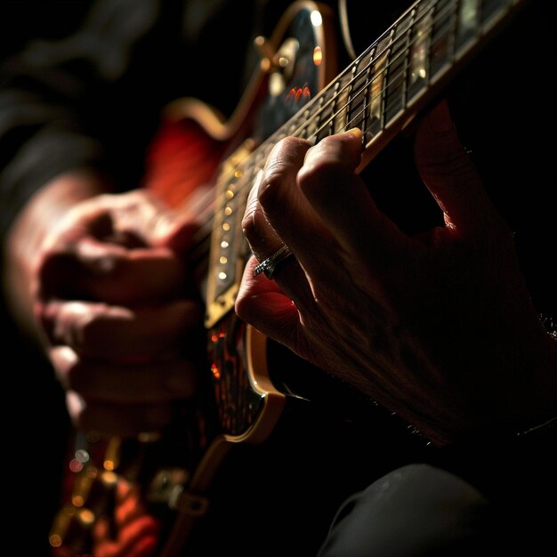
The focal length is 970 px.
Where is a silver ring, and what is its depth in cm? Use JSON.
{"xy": [272, 262], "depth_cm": 43.1}
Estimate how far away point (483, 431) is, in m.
0.404
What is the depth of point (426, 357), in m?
0.405
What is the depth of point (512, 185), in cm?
40.4
